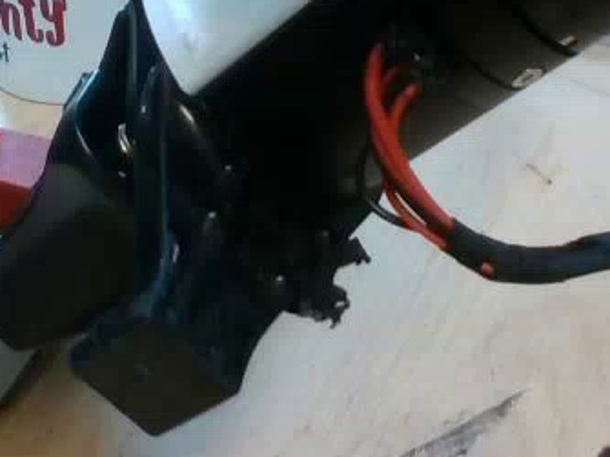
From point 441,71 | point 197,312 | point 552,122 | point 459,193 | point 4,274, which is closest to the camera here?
point 197,312

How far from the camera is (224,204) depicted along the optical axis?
18.6 centimetres

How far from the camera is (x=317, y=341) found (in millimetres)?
415

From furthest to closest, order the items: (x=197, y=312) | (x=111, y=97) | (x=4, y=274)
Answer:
1. (x=4, y=274)
2. (x=111, y=97)
3. (x=197, y=312)

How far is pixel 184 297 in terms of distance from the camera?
6.46 inches

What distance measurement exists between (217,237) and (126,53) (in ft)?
0.21

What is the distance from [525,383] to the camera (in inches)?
15.99

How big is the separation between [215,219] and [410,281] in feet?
0.88

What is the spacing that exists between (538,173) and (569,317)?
0.09 meters

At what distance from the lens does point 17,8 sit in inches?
19.20

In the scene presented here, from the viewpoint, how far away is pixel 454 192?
48.8cm

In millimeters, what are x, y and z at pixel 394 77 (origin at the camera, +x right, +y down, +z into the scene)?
(15, -25, 189)

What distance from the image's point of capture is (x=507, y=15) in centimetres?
18.4

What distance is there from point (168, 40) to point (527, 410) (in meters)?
0.25

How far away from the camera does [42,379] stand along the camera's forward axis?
0.39m

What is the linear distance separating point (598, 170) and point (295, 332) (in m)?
0.17

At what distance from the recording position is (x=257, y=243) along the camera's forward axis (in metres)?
0.19

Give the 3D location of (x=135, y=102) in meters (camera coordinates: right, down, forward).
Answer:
(-0.032, -0.024, 0.208)

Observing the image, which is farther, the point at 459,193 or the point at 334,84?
the point at 459,193

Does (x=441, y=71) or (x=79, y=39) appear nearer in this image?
(x=441, y=71)

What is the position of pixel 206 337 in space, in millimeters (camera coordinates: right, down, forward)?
(-15, 16, 165)

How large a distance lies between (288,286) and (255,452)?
0.644 ft

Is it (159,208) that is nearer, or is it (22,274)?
(159,208)
